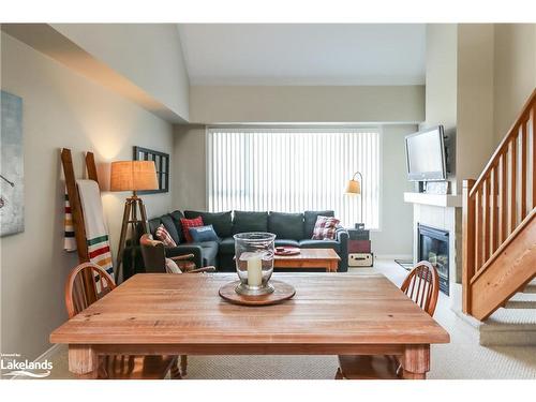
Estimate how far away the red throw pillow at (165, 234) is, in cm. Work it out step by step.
Edge pixels: (159, 225), (175, 246)
Real size ≈ 31.8 cm
Size in the image = √((175 − 159)² + (246 − 225)²) = 26 px
Focal length ≈ 340 px
Distance = focal length × real size ÷ size in the image = 340 × 31.8 ÷ 26 = 415.8 cm
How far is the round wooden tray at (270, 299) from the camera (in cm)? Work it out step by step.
Edge pixels: (218, 294), (295, 291)
Real size ≈ 35.6 cm
Size in the image = √((295 − 218)² + (294 − 291)²) = 77 px
Distance = focal length × real size ÷ size in the image = 340 × 35.6 ÷ 77 = 157.2 cm
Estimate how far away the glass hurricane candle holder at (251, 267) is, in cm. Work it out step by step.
Edge pixels: (254, 232), (254, 295)
Real size ≈ 30.1 cm
Size in the image = 295 − 232 = 63 px
Distance = focal length × real size ÷ size in the image = 340 × 30.1 ÷ 63 = 162.4 cm
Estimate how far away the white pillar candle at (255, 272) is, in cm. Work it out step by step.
Edge pixels: (254, 254), (255, 287)
Real size ≈ 15.5 cm
Size in the image = √((255 − 254)² + (287 − 254)²) = 33 px
Distance = focal length × real size ÷ size in the image = 340 × 15.5 ÷ 33 = 159.7 cm
